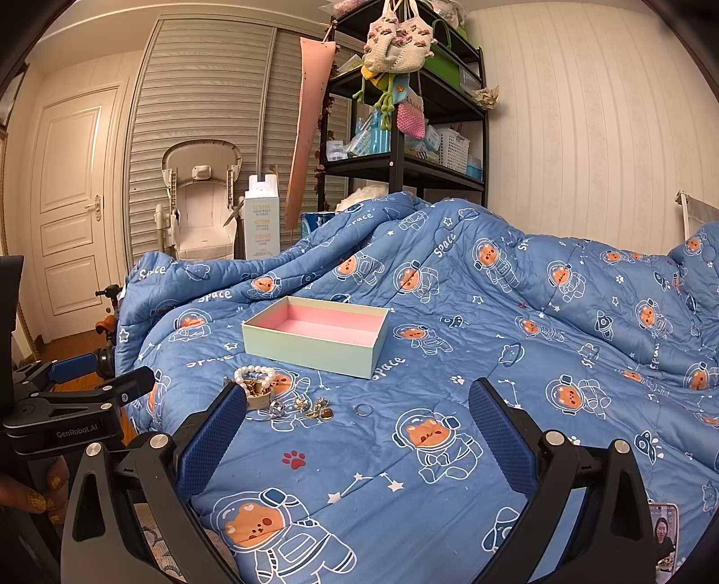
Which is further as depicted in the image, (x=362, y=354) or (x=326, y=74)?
(x=326, y=74)

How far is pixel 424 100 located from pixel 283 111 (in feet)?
3.228

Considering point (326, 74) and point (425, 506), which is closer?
point (425, 506)

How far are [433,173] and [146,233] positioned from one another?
1.527 m

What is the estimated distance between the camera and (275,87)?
1.387 meters

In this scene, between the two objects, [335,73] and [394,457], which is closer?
[394,457]

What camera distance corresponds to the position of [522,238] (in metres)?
0.616

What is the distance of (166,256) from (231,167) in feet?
3.677

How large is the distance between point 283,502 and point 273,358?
232 millimetres

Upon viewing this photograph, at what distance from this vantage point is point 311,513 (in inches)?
6.50

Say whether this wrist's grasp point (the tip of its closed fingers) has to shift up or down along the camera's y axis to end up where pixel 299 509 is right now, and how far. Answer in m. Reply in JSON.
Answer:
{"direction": "down", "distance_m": 0.124}

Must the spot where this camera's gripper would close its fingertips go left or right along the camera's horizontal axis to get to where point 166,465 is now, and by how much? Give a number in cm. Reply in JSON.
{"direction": "left", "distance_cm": 5.6}

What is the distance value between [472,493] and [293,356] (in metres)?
0.280

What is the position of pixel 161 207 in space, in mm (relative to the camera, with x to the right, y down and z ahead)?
(-1039, -502, 1110)

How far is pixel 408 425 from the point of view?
0.273 meters

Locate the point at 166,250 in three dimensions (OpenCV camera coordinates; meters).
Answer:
(-1.034, -0.282, 1.204)

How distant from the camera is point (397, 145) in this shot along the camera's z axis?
32.78 inches

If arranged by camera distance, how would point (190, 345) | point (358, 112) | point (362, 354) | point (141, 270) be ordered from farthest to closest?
point (358, 112)
point (141, 270)
point (190, 345)
point (362, 354)

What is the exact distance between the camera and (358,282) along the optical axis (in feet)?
2.017

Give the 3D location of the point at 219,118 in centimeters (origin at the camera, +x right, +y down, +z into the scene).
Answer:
(-85.2, -112.3, 124.0)

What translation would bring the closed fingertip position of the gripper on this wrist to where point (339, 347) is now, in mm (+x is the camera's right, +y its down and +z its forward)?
(-25, 19, 218)

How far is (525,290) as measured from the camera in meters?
0.536

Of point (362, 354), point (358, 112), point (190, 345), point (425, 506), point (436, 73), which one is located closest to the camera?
point (425, 506)

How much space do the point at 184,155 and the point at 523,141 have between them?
6.027ft

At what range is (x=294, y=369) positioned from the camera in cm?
36.3

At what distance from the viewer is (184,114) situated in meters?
1.086

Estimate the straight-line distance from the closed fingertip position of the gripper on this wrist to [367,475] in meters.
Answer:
0.138
